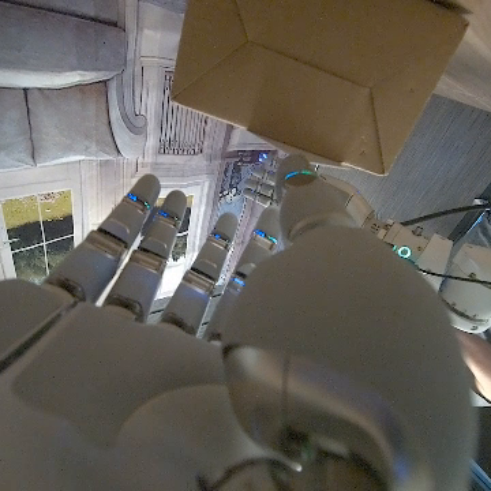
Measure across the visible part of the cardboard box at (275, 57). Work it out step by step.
Actual span ≈ 14.5 cm
Edges: (182, 35), (431, 94)
Span in pixels = sqrt((431 - 182)^2 + (94 - 35)^2) = 256 px
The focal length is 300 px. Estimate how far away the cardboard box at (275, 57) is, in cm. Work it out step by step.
Distance from the camera = focal length * actual span / span in pixels = 300 * 14.5 / 256 = 17.0 cm
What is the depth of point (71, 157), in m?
0.698
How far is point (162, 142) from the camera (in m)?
0.802
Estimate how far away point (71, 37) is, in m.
0.578
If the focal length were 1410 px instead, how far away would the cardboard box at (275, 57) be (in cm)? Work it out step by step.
Distance from the camera = focal length * actual span / span in pixels = 1410 * 14.5 / 256 = 79.9 cm
